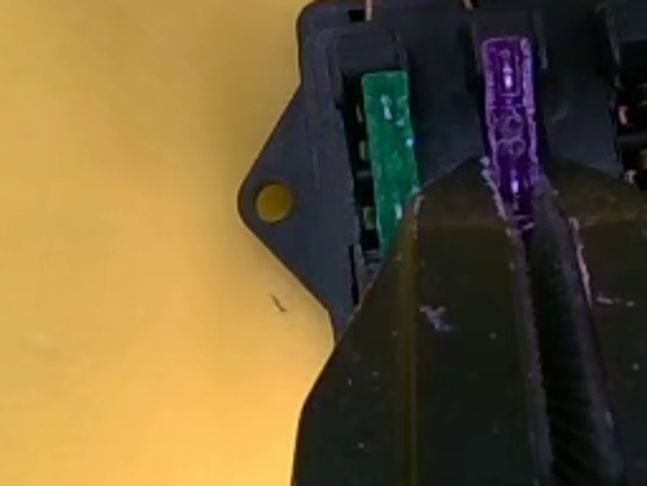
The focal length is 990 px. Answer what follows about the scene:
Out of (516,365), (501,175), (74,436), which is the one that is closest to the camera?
(516,365)

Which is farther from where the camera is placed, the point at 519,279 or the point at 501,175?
the point at 501,175

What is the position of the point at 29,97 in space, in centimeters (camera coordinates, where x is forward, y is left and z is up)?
(13.3, 3.9, 1.9)

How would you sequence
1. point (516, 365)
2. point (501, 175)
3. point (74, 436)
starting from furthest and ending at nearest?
point (74, 436), point (501, 175), point (516, 365)

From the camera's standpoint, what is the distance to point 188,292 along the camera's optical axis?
13.2 centimetres

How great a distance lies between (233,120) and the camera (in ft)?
0.432

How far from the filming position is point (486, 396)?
0.209 ft

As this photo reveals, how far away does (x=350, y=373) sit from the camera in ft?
0.225

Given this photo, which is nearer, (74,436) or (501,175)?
(501,175)

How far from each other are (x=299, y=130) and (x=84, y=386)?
0.142 ft

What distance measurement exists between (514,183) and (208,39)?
0.183ft

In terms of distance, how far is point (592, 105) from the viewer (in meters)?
0.112

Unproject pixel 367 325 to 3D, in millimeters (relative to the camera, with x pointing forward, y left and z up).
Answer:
(73, -3, -6)

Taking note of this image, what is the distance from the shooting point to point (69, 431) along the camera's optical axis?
13.3 centimetres

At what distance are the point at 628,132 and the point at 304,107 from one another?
0.039 m

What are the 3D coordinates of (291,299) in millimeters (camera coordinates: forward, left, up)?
(130, 4, -7)

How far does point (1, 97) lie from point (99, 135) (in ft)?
0.046

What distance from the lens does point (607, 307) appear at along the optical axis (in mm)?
67

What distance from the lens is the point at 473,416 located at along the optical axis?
6.3cm

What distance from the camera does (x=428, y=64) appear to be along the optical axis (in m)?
0.111

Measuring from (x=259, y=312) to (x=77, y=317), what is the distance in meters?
0.023

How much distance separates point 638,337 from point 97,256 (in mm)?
84

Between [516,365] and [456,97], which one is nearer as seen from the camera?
[516,365]
